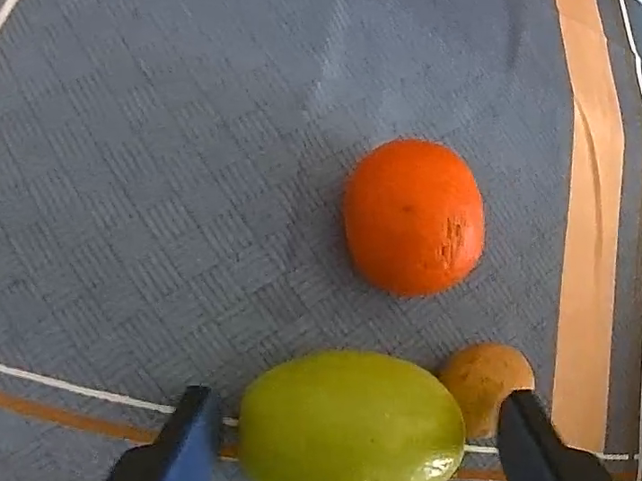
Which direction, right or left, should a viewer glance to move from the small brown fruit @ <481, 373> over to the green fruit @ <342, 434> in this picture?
left
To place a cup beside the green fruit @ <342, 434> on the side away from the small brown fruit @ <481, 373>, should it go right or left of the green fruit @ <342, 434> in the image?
left
